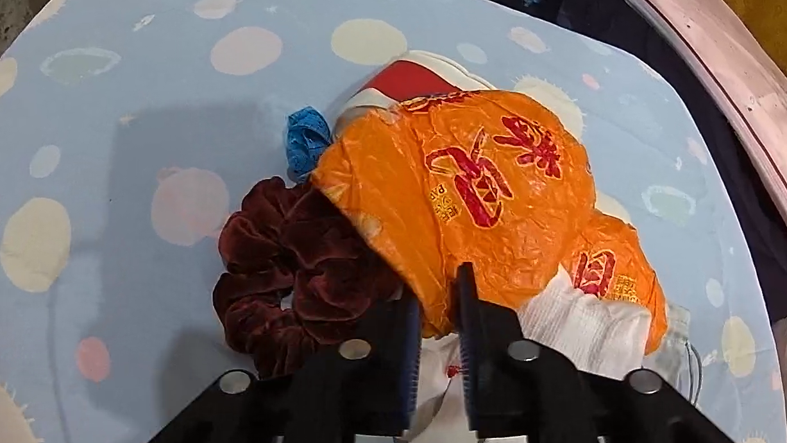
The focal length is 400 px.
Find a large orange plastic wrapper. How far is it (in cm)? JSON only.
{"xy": [450, 180], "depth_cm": 14.5}
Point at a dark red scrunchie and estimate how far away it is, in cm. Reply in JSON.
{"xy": [290, 241], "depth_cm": 12.6}
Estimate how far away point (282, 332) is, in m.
0.120
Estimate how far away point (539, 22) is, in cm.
36.2
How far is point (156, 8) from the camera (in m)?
0.219
